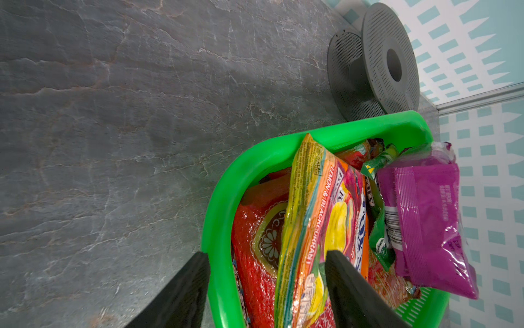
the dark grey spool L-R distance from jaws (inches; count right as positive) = +6.9
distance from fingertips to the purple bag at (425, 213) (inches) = 7.6
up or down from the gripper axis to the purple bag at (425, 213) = down
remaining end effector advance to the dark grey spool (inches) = 10.1
